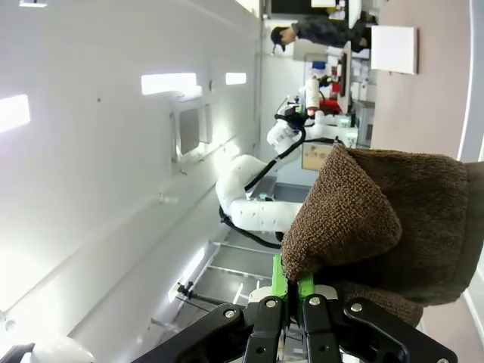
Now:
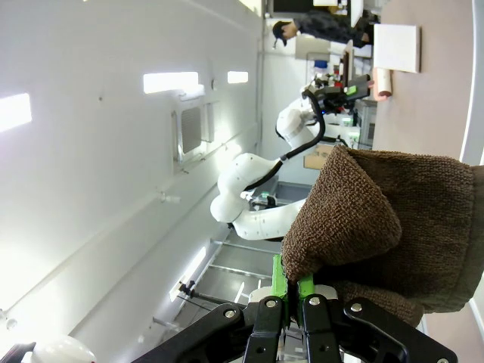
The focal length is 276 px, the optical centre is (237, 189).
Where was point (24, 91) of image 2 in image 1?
[23, 92]
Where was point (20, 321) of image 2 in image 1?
[19, 322]
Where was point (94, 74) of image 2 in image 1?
[92, 75]
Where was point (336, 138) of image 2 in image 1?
[334, 139]
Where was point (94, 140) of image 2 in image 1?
[92, 141]
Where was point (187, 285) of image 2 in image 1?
[185, 286]
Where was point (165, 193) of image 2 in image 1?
[163, 195]
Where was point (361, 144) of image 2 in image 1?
[359, 145]
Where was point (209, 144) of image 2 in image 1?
[207, 145]
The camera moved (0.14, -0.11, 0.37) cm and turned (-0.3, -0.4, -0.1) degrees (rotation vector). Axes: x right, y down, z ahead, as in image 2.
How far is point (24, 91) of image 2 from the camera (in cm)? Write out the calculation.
Match in image 1: (23, 92)
Lens distortion: too large to triangulate
Depth ~ 121.0 cm
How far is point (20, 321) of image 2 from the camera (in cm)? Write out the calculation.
Match in image 1: (19, 322)
Lens distortion: too large to triangulate
Depth ~ 123.4 cm
